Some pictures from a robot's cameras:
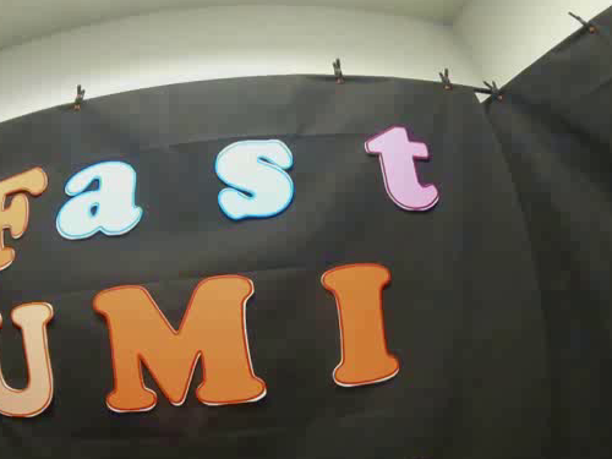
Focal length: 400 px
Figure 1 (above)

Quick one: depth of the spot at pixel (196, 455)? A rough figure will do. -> roughly 73cm
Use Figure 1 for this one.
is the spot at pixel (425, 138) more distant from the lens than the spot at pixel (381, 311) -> yes
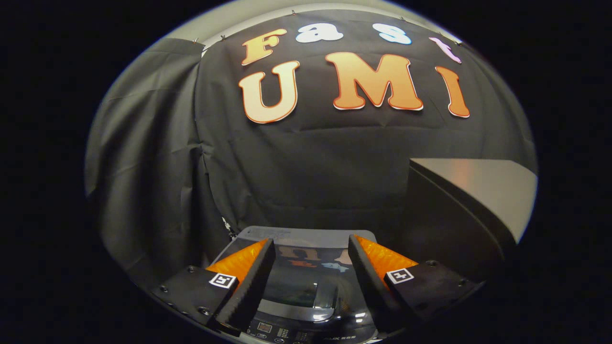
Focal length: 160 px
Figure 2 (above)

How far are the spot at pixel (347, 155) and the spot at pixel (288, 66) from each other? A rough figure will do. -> roughly 54cm
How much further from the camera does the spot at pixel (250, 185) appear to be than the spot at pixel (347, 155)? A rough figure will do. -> roughly 21cm
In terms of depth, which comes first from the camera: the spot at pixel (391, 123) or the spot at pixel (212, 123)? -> the spot at pixel (391, 123)
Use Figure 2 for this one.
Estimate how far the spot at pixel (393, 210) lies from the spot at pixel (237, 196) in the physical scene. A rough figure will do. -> roughly 86cm
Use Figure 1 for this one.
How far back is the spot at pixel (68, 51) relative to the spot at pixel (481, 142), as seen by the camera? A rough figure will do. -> roughly 37cm
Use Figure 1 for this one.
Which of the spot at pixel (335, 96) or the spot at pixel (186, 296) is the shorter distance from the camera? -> the spot at pixel (186, 296)
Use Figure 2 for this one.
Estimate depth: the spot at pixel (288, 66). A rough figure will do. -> roughly 52cm
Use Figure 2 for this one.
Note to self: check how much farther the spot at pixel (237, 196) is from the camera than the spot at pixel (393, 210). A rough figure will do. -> roughly 22cm
